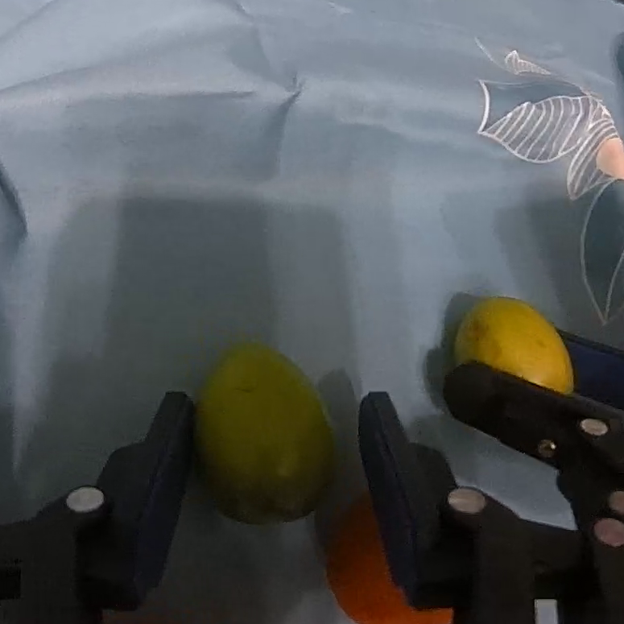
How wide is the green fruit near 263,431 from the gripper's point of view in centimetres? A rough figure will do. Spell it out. Three centimetres
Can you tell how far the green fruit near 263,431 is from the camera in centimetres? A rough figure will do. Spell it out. Ten centimetres
